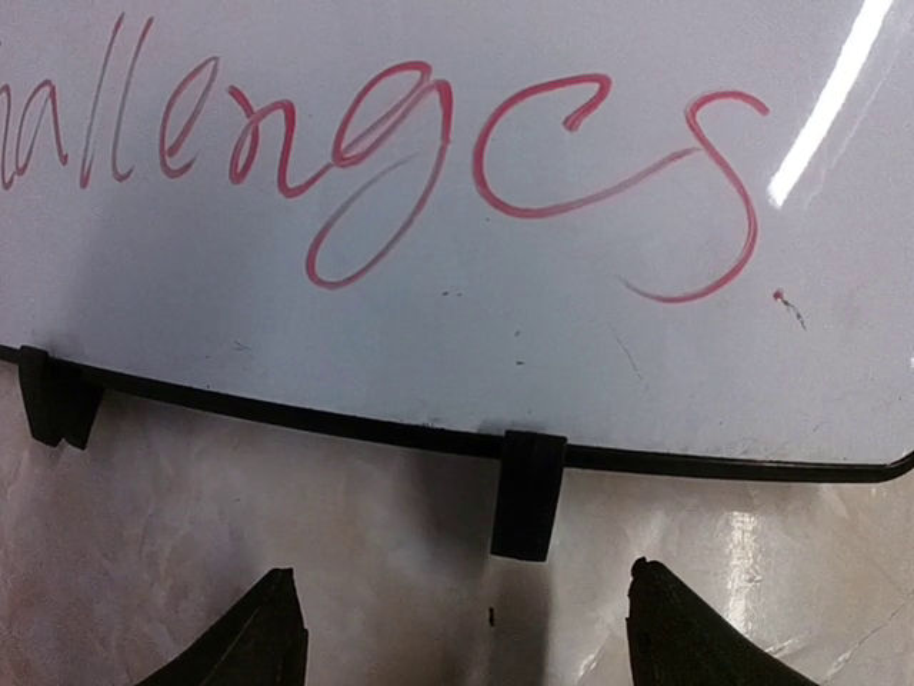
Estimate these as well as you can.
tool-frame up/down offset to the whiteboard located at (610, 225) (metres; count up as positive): 0.067
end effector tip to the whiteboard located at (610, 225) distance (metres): 0.079
